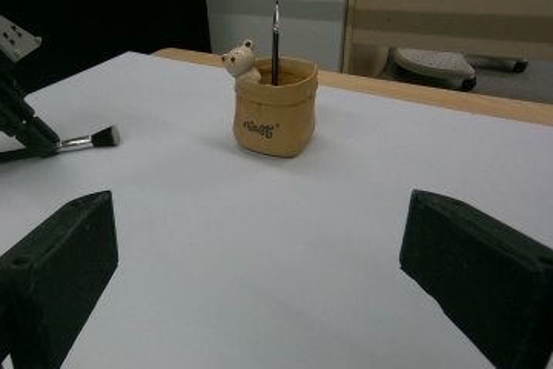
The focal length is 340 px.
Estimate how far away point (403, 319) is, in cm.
19.6
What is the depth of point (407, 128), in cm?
35.0
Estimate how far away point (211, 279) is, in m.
0.234
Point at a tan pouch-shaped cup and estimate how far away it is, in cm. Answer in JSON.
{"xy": [275, 108], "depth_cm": 30.0}
